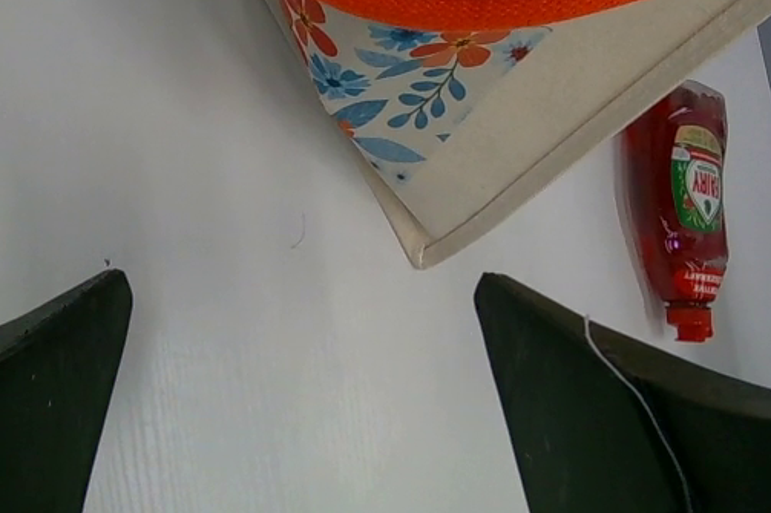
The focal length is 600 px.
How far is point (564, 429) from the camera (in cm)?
10.0
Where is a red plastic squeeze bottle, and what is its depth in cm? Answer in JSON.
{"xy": [675, 144], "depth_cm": 45.9}
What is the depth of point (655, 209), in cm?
46.0
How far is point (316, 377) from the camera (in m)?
0.327
